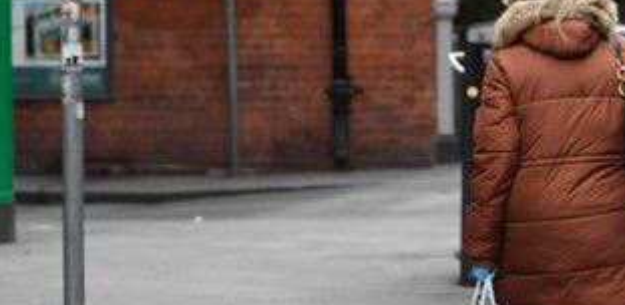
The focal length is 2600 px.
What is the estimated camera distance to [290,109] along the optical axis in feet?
64.5

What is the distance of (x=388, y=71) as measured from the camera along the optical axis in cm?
1946

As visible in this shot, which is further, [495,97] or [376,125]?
[376,125]

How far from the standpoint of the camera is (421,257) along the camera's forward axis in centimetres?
1372

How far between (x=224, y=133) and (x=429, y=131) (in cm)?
157

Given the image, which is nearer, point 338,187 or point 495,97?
point 495,97

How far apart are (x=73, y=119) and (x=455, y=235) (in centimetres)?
557

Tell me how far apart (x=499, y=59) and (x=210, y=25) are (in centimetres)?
1248

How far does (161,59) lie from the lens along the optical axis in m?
19.9

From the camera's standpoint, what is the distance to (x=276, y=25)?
772 inches

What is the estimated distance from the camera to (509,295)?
24.3ft

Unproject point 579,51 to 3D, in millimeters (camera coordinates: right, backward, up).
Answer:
(755, -7329, 287)

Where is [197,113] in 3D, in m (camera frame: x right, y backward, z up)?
(-0.87, -19.87, 0.30)

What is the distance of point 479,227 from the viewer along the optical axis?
24.1 ft

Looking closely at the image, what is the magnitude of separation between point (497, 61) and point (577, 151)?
35 cm

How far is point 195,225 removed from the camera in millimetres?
15921

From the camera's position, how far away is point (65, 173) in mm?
9726

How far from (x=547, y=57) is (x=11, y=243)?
7.70 m

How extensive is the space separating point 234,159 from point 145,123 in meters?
0.84

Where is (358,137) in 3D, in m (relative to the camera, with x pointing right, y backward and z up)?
(0.35, -19.60, 0.11)
